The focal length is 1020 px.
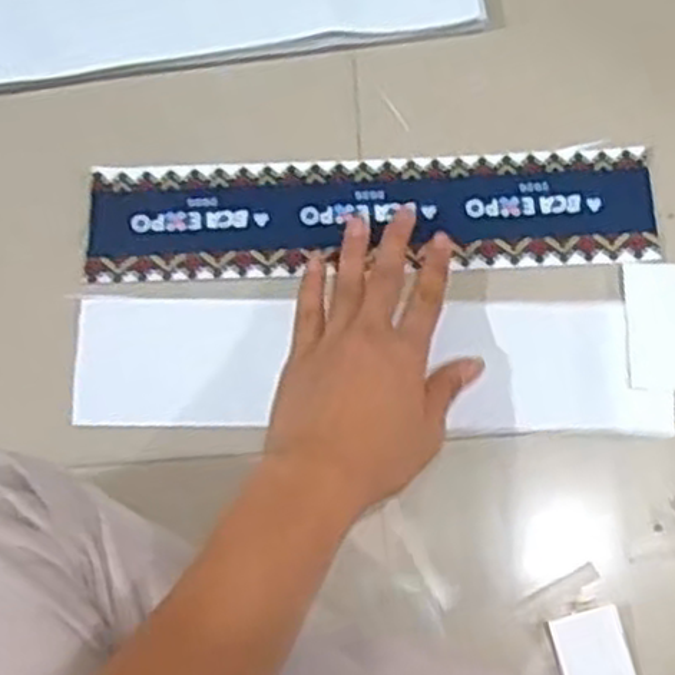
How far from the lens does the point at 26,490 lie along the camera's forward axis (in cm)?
47.7

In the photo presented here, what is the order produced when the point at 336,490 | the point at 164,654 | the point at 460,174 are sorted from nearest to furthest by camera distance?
the point at 164,654 → the point at 336,490 → the point at 460,174

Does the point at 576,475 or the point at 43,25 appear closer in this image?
the point at 576,475

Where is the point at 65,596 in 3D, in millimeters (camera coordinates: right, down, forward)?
(-114, 109, 451)

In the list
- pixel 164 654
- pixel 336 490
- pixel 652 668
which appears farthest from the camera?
pixel 652 668

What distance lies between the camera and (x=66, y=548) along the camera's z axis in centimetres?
46.5

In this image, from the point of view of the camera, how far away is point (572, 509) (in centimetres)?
56.6

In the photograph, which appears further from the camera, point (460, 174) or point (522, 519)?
point (460, 174)

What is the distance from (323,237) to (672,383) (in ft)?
0.733

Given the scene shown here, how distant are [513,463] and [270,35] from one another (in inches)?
12.43

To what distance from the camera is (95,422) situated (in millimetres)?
606

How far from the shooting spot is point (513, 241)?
611 mm

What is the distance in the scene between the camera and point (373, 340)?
0.534 m

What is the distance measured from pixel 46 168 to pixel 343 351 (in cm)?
24.1

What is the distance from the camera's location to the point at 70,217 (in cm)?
64.0

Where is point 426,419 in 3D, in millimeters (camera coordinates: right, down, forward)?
(47, 42, 534)

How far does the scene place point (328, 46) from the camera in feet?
2.145

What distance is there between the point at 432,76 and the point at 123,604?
1.204ft

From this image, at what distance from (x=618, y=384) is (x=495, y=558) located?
12.1 cm

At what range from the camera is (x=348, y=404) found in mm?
507

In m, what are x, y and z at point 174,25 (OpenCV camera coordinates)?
(-0.107, -0.205, 0.667)

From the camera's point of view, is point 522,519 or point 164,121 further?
point 164,121

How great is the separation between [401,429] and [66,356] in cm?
21.8
